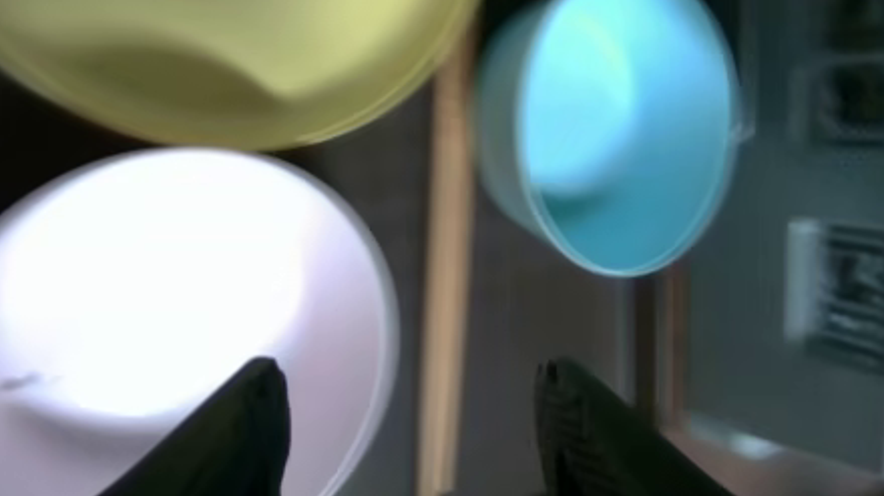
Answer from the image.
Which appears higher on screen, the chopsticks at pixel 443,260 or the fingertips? The chopsticks at pixel 443,260.
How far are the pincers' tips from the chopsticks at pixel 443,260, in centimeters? Approximately 17.0 cm.
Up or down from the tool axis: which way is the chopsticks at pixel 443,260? Down.
